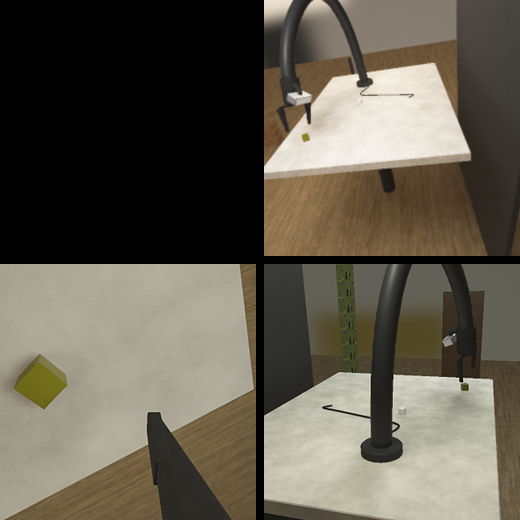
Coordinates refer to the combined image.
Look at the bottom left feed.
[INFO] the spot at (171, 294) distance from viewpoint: 6.3 in.
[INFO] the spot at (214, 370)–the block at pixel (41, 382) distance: 5.4 in.
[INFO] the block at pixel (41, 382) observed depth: 5.3 in.
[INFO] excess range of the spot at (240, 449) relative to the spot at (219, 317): 50.0 in.
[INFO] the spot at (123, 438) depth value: 7.6 in.
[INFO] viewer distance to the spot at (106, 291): 5.8 in.
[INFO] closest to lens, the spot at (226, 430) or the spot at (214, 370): The spot at (214, 370).
